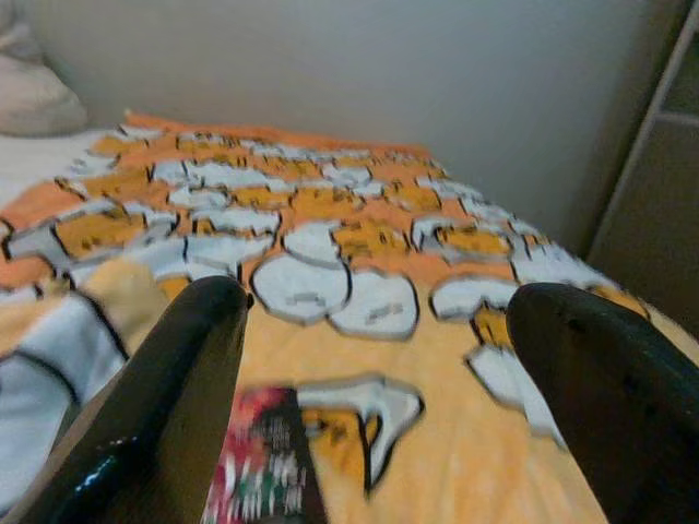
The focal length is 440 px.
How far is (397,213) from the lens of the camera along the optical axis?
2.403 feet

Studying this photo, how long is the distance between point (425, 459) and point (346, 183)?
629 mm

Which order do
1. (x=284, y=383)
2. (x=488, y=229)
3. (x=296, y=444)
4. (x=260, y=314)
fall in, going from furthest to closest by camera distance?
(x=488, y=229), (x=260, y=314), (x=284, y=383), (x=296, y=444)

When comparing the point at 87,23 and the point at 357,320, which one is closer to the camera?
the point at 357,320

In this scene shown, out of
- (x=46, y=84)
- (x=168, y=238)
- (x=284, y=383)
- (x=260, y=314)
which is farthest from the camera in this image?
(x=46, y=84)

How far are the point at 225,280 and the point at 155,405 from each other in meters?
0.043

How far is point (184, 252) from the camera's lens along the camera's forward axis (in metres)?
0.519

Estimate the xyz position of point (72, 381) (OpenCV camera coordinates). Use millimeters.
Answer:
(-169, 73, 269)

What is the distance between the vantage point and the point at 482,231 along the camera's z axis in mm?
692

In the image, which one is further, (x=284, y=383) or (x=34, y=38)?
(x=34, y=38)

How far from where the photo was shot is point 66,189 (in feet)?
2.169

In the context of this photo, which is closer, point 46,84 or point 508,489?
point 508,489

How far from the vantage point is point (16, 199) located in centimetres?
62.0

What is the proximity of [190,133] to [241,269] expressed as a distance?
2.157 ft

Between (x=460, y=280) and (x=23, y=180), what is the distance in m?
0.715

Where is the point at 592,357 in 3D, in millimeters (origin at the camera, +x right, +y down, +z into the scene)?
(42, 16, 75)

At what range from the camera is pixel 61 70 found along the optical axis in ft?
3.341

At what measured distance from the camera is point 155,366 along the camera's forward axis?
0.064m

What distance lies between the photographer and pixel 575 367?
0.080 m

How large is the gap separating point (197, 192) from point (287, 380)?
471 millimetres

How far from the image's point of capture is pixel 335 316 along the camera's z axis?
17.30 inches

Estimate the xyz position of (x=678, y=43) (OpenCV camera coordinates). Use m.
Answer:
(0.813, -0.539, 1.070)

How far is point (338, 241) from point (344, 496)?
0.386 m
